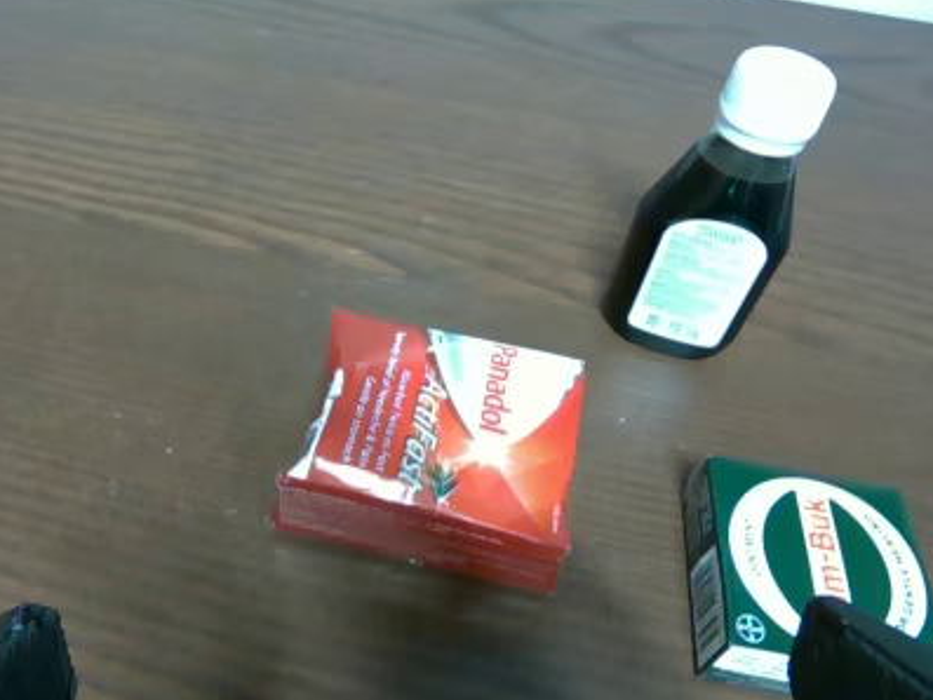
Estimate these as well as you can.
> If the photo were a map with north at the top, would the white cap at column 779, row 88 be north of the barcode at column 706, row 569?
yes
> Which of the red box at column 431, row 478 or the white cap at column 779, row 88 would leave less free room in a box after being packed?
the red box
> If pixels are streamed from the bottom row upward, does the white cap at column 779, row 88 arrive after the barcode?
yes
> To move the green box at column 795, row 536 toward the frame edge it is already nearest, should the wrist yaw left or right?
left
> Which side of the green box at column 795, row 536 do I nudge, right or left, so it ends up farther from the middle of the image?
left
